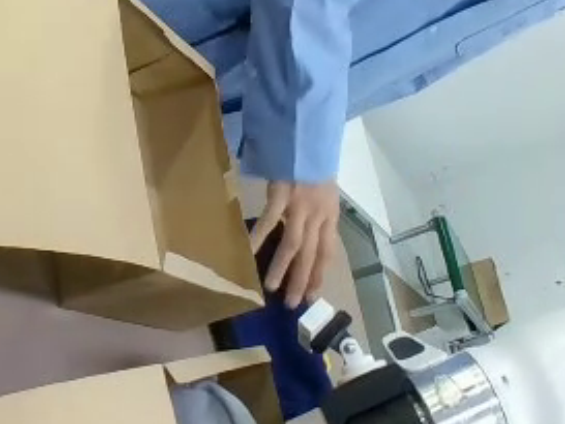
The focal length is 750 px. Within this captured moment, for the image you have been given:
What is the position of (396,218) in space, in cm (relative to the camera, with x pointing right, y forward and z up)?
(34.4, 225.6, -1.7)

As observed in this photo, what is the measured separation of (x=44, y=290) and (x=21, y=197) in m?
0.117

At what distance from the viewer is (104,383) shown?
0.392m

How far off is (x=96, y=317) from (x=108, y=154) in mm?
141

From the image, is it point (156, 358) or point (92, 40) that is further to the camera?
point (156, 358)

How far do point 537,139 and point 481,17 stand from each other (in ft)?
9.968

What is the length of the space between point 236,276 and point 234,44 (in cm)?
29.6

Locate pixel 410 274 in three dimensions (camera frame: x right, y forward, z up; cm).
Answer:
(40.4, 233.5, -19.3)

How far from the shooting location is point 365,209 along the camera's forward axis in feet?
5.599

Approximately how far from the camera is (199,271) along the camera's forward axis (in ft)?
1.746

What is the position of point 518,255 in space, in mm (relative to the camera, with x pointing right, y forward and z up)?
(1167, 3589, -204)

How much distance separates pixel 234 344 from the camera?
0.738m

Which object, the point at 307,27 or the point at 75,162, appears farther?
the point at 307,27

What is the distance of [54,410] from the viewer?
0.355m

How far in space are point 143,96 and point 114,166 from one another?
250 millimetres

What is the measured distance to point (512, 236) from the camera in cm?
363.1

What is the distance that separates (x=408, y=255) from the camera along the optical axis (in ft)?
7.998

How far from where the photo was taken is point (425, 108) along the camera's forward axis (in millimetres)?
3390

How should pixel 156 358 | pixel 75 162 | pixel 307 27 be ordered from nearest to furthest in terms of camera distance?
1. pixel 75 162
2. pixel 156 358
3. pixel 307 27

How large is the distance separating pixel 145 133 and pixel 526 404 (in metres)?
0.415

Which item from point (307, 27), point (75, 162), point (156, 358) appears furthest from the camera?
point (307, 27)

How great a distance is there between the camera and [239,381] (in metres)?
0.606
